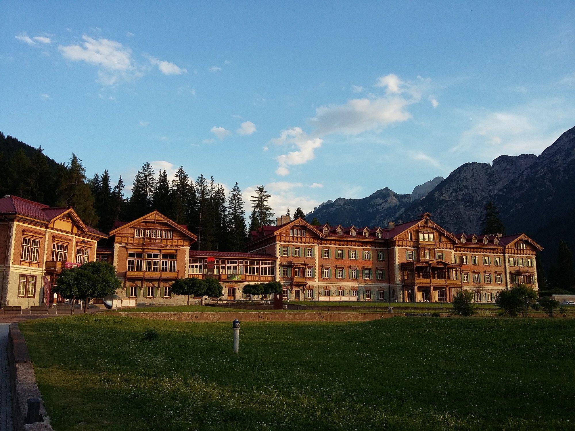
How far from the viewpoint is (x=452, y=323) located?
20.3m

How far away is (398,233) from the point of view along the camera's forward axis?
74000 millimetres

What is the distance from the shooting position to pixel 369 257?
7350cm

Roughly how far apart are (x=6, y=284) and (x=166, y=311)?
67.3ft

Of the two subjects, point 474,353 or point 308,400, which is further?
point 474,353

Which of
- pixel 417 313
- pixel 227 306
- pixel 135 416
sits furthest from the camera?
pixel 227 306

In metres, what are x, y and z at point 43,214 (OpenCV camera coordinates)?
(-26.37, -0.14, 49.94)

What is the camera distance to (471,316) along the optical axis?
2720 centimetres

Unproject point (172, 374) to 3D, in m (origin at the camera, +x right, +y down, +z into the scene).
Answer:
(-2.83, 3.92, 11.39)

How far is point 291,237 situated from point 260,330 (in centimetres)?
4478

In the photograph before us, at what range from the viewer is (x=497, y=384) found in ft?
36.1

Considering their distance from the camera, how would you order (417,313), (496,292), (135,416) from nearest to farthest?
1. (135,416)
2. (417,313)
3. (496,292)

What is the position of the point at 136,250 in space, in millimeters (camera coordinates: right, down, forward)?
(-19772, 4589, 60750)

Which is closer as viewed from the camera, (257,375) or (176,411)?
(176,411)

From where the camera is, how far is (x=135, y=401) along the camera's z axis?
872cm

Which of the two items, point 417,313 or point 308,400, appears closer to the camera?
point 308,400

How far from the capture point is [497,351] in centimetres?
1482

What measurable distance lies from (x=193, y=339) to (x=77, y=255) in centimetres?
4210

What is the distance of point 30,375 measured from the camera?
9859 millimetres

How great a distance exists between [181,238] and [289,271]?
53.7 ft

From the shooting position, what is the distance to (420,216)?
77.8 m

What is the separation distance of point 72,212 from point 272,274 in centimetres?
2787

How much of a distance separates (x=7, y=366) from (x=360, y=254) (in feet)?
206
